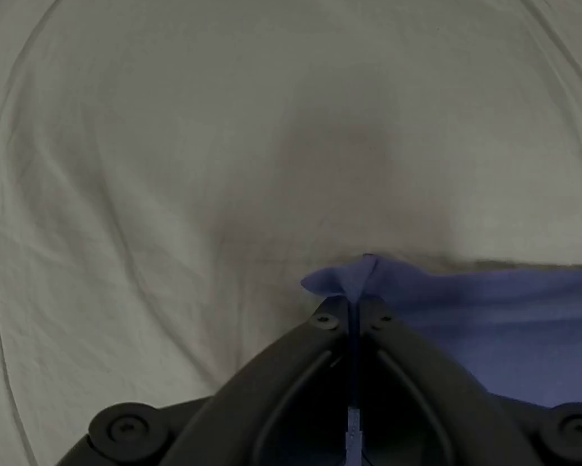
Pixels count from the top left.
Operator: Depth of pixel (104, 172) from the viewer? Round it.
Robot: Somewhere near 15 centimeters.
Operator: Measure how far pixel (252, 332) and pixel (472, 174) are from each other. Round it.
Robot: Just about 11 centimeters.
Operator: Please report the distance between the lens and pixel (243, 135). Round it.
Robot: Estimated at 14 centimeters.
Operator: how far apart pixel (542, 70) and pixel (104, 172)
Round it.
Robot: About 25 centimeters apart.
